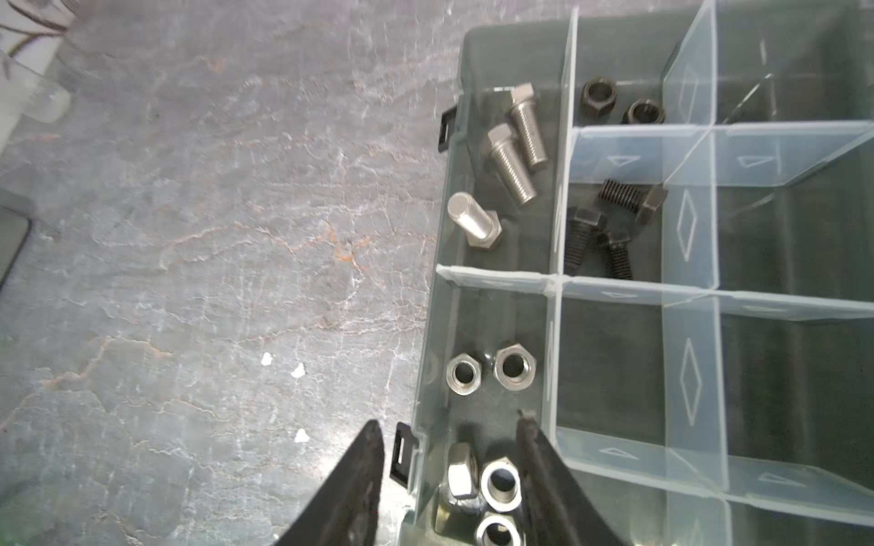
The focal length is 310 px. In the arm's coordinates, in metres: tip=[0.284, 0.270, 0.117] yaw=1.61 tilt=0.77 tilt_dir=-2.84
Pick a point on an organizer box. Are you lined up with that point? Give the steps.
Organizer box: at (433, 331)
Spot straight below the gripper: (485, 398)
Gap right in the picture ≈ -0.022 m
Gap up in the picture ≈ 0.036 m
Picture right, in the arm's axes = (cos(yaw), sin(yaw)) = (cos(1.61), sin(1.61)) = (-0.039, 0.999)
Picture up, in the arm's axes = (-sin(yaw), cos(yaw)) = (-0.999, -0.039)
Move = gap right * picture right + gap up * picture up = -0.022 * (-0.039, 0.999) + 0.036 * (-0.999, -0.039) = (-0.035, -0.023) m
Goal = tip + move = (0.284, 0.270) + (-0.035, -0.023) = (0.249, 0.247) m
Length of the move = sqrt((-0.035)^2 + (-0.023)^2) = 0.042 m
Lined up (within 0.02 m)? 0.042 >= 0.02, so no
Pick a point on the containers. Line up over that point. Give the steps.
Containers: at (624, 360)
Spot straight below the gripper: (485, 398)
Gap right in the picture ≈ 0.081 m
Gap up in the picture ≈ 0.023 m
Picture right, in the arm's axes = (cos(yaw), sin(yaw)) = (cos(1.61), sin(1.61)) = (-0.039, 0.999)
Picture up, in the arm's axes = (-sin(yaw), cos(yaw)) = (-0.999, -0.039)
Move = gap right * picture right + gap up * picture up = 0.081 * (-0.039, 0.999) + 0.023 * (-0.999, -0.039) = (-0.026, 0.080) m
Goal = tip + move = (0.284, 0.270) + (-0.026, 0.080) = (0.258, 0.350) m
Length of the move = sqrt((-0.026)^2 + 0.080^2) = 0.084 m
Lined up before the move (within 0.02 m)? 0.084 >= 0.02, so no
